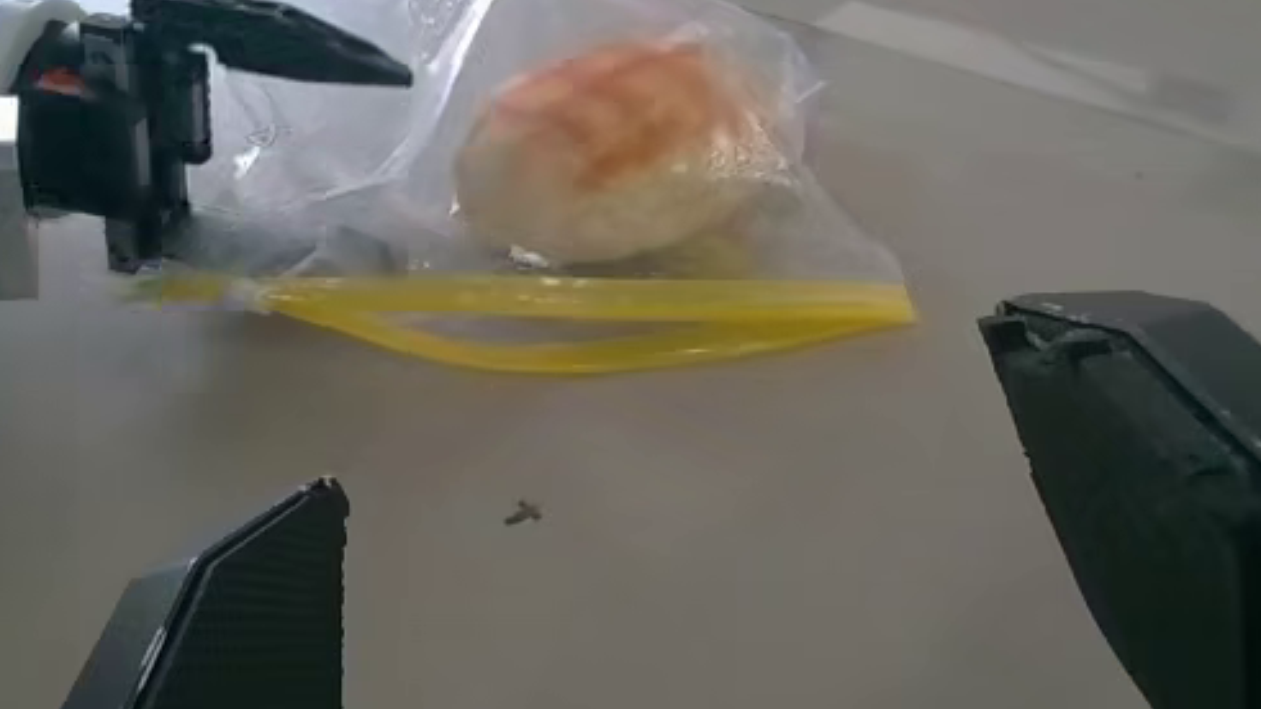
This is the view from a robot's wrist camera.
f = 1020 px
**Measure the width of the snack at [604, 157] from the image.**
0.091 m.

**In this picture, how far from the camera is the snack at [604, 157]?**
0.273 m.

